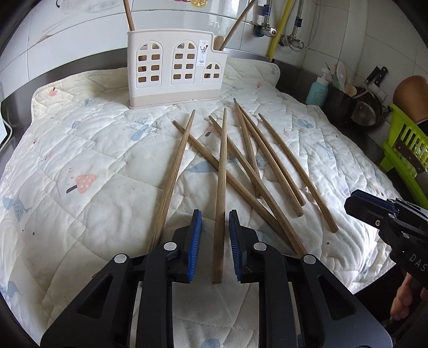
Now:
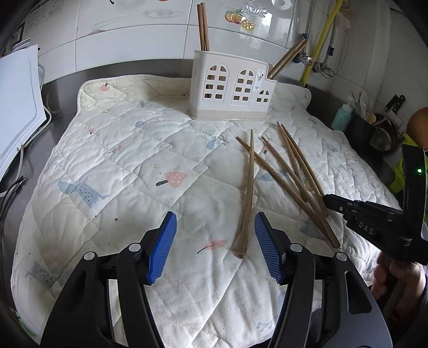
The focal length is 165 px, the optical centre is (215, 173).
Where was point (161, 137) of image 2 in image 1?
[88, 135]
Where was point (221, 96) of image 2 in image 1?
[157, 78]
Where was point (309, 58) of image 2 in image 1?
[272, 29]
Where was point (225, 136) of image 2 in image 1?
[159, 122]
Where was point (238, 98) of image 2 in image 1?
[179, 76]
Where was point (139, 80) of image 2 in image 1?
[84, 78]
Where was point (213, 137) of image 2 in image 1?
[145, 126]
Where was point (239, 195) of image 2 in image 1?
[154, 196]
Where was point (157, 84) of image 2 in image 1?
[102, 79]
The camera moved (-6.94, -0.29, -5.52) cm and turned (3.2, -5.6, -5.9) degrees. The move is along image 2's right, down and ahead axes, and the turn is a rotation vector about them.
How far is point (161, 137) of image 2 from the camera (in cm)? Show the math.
Same point in image 1: (88, 135)
Lens distortion: too large to triangulate
Depth: about 25.7 cm
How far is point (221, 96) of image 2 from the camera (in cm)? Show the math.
Same point in image 1: (157, 78)
Lens distortion: too large to triangulate
Depth: about 30.7 cm
